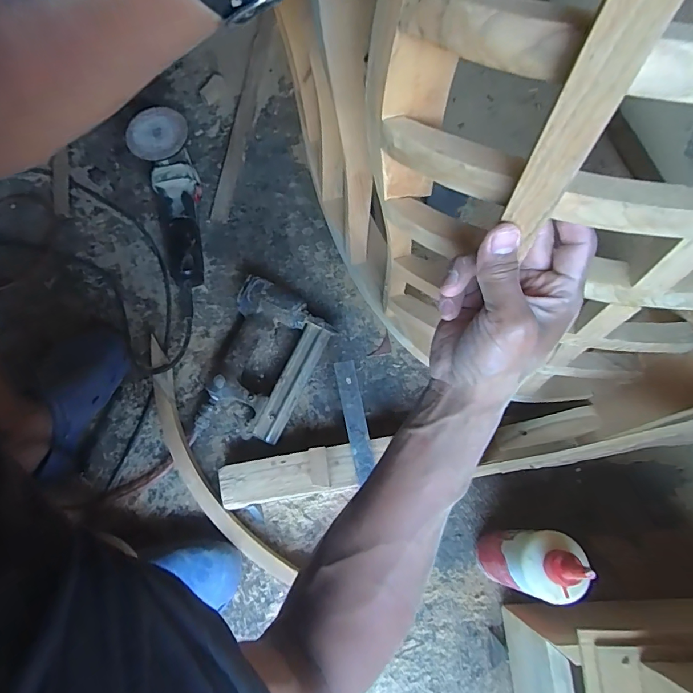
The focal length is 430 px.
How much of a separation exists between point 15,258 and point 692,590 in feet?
3.742

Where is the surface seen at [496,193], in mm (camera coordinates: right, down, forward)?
(91, -93, 270)

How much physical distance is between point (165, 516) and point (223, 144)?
26.08 inches

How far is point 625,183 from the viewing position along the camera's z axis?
254 mm

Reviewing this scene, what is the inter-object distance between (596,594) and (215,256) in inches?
29.99

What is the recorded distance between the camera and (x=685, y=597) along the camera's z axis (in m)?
0.556

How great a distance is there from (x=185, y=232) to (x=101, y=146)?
12.16 inches

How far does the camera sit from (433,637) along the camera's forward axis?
1.832ft

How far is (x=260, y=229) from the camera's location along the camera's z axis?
2.507 ft

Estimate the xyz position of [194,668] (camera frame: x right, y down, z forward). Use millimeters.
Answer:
(-75, 158, 205)

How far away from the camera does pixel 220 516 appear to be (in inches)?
23.09

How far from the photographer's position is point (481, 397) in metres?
0.285

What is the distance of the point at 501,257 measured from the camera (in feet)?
0.860

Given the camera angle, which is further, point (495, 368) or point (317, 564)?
point (317, 564)

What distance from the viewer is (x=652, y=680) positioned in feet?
1.267

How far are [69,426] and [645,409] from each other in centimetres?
73.0

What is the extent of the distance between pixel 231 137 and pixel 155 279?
0.314m

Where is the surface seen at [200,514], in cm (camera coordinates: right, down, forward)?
(-21.2, 24.3, 61.1)

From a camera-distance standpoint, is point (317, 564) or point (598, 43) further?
point (317, 564)

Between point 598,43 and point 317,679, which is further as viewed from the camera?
point 317,679

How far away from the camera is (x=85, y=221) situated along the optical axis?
0.768 meters

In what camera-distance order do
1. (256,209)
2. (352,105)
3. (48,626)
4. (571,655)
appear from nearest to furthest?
(48,626), (352,105), (571,655), (256,209)

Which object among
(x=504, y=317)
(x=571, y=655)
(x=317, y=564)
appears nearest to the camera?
(x=504, y=317)
